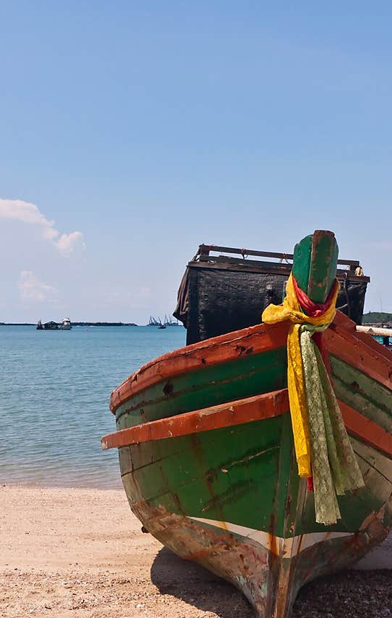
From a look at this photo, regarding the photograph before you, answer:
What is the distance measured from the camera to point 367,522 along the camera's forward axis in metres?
5.37

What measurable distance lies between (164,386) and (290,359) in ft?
4.13

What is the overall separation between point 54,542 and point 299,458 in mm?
4686

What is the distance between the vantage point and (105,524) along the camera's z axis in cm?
875

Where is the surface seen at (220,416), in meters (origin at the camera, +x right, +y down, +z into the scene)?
(0.17, 0.73, 4.44)

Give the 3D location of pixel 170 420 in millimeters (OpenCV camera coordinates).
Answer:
(-187, 827, 4856)

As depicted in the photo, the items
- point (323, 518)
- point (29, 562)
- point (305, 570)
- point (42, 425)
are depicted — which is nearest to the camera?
point (323, 518)

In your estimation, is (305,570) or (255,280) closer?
(305,570)

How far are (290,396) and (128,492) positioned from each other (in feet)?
9.18

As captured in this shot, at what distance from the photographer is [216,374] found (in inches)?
180

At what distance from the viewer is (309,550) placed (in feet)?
15.5

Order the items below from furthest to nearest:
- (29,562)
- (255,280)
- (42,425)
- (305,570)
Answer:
1. (42,425)
2. (255,280)
3. (29,562)
4. (305,570)

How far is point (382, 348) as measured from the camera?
189 inches

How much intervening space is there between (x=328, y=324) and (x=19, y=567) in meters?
4.34

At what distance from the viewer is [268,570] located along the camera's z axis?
456cm

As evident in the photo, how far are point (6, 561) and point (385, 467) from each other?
13.2ft

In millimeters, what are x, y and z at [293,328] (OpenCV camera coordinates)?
(628, 129, 4167)

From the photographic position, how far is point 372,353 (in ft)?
15.1

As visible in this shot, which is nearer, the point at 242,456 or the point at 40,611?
the point at 242,456

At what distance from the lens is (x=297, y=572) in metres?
4.67

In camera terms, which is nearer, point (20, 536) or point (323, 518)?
point (323, 518)

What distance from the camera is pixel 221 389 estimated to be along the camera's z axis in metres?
4.56

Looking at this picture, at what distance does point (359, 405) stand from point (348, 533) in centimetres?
123
